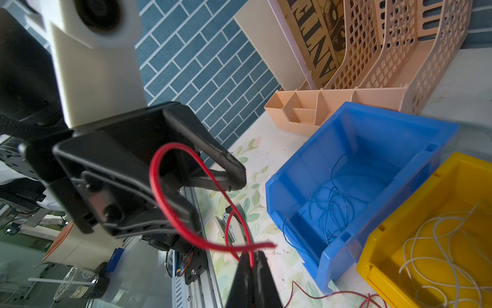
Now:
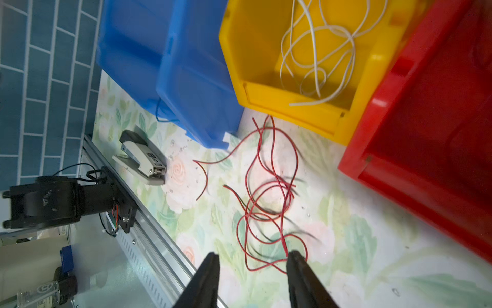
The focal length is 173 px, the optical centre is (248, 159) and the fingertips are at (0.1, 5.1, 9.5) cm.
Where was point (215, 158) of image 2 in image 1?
[306, 287]
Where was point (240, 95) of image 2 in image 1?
[362, 268]
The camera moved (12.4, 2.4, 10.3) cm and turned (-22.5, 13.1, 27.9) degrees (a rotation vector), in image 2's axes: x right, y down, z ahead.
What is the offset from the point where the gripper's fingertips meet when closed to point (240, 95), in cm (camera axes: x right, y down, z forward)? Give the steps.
Same point in image 1: (362, 268)
Lens distortion: small
Corrected for the turn = (362, 268) rotated by (22.5, -13.1, -27.9) degrees = (320, 142)
Parallax in x = 320 - 240 = 80 px
Pixels from centre = 320 - 248 = 72 px
Depth = (focal length * move right - pixels from centre * move ahead) / parallax = (173 * 12.4 - 72 * 10.3) / 80 = (2145.2 - 741.6) / 80 = 1403.6 / 80 = 17.5 cm
Right of the camera: about -0.8 cm
Down from the camera: about -6.1 cm
Offset = (right, down, depth) - fingertips = (-0.8, -6.1, 17.5) - (0.1, 5.1, 9.5) = (-0.9, -11.2, 8.0) cm
If I closed now, would that point be between the fingertips? no
